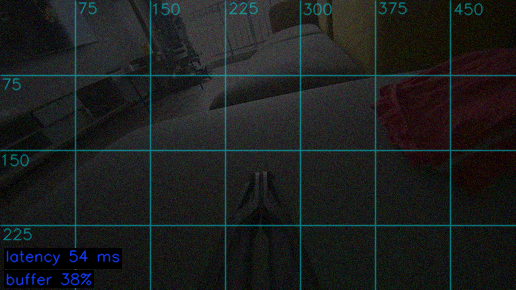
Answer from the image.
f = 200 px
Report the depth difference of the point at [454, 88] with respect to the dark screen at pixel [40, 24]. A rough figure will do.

Approx. -1.6 m.

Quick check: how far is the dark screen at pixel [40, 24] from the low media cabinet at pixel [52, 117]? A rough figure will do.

Approx. 1.1 m.

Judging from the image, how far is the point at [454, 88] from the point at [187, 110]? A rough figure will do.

Approx. 2.0 m.

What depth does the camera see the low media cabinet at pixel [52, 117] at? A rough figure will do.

Approx. 1.7 m.

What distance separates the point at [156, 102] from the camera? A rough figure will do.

Approx. 2.7 m.

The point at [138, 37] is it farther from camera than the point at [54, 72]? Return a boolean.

True

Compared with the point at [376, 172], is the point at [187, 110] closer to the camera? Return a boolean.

False

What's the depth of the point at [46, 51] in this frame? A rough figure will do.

Approx. 1.9 m.

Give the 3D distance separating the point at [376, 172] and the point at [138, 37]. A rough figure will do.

Approx. 4.0 m.

